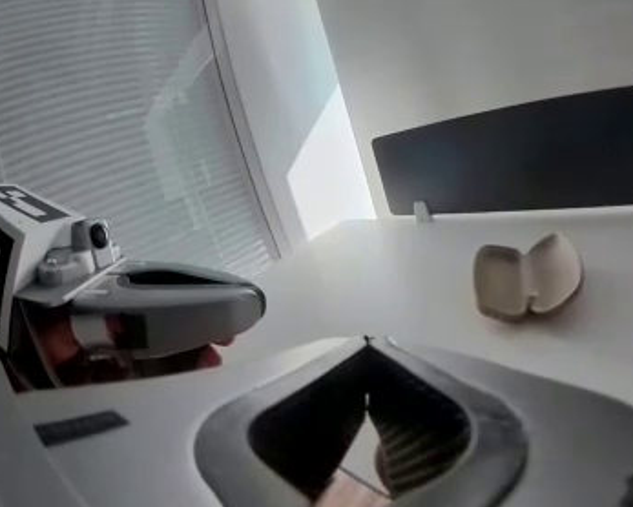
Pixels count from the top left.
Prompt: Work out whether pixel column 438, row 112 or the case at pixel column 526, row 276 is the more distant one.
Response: pixel column 438, row 112

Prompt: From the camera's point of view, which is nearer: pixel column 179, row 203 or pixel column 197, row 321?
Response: pixel column 197, row 321

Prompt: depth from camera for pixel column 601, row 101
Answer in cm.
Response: roughly 27.6 centimeters

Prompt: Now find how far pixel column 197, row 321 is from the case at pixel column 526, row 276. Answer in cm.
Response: roughly 41.3 centimeters

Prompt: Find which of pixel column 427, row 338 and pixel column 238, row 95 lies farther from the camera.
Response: pixel column 238, row 95

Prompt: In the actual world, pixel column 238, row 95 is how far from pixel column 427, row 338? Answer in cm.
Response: roughly 75.9 centimeters

